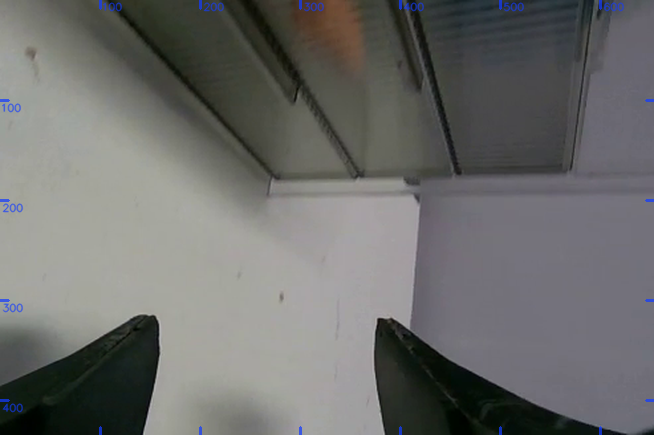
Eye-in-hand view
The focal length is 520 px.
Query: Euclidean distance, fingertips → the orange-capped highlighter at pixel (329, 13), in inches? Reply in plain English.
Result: Distance from the fingertips to the orange-capped highlighter at pixel (329, 13): 4.3 in.
